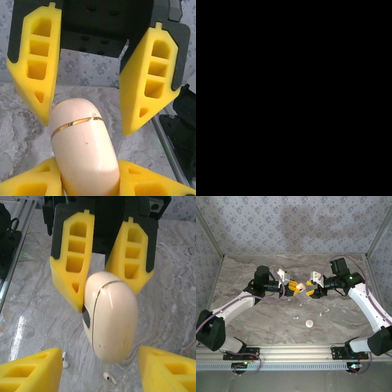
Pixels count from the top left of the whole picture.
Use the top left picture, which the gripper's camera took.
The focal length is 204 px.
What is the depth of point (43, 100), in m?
0.105
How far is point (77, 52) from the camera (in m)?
0.685
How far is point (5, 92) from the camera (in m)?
0.612
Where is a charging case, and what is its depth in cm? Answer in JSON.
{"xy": [82, 143], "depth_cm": 7.3}
